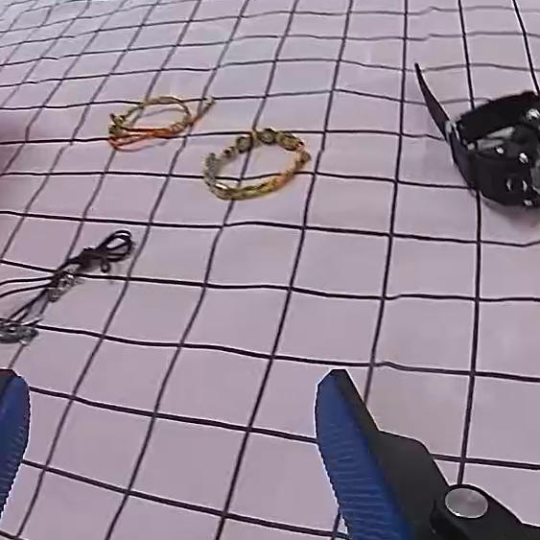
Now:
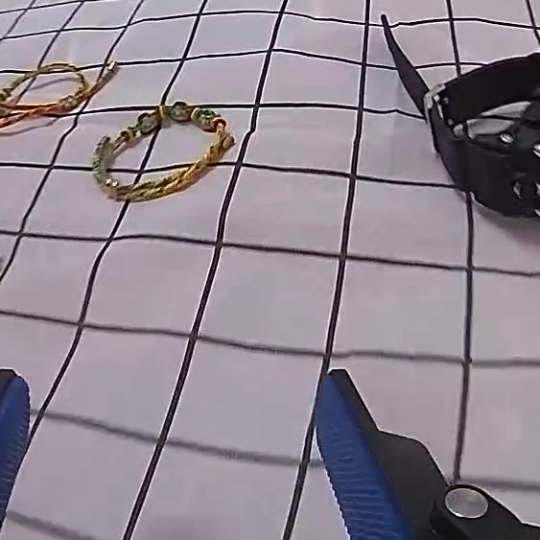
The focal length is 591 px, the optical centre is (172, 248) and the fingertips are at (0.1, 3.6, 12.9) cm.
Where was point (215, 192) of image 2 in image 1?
[299, 192]
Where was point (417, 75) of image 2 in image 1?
[441, 108]
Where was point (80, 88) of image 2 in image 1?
[185, 117]
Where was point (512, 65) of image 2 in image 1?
[510, 100]
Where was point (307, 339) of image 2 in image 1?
[369, 289]
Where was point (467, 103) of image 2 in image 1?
[475, 128]
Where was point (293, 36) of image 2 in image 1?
[349, 80]
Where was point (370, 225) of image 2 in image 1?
[409, 213]
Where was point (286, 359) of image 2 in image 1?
[356, 301]
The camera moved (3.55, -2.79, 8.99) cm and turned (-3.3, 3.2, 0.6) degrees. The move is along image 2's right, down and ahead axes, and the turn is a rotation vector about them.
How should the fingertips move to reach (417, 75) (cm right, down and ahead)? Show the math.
In image 1: (441, 108)
Lens distortion: too large to triangulate
Estimated depth ~ 22.8 cm
Right of the camera ~ 10.4 cm
Down from the camera ~ -7.4 cm
Offset = (right, down, depth) - fingertips = (10.4, -7.4, 22.8) - (0.1, 3.6, 12.9) = (10.3, -11.0, 9.9) cm
If I closed now, would that point be between the fingertips? no
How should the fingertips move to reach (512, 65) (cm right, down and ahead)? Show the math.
In image 1: (510, 100)
Lens distortion: too large to triangulate
Estimated depth ~ 20.1 cm
Right of the camera ~ 13.7 cm
Down from the camera ~ -7.4 cm
Offset = (right, down, depth) - fingertips = (13.7, -7.4, 20.1) - (0.1, 3.6, 12.9) = (13.6, -11.0, 7.2) cm
If I closed now, would that point be between the fingertips? no
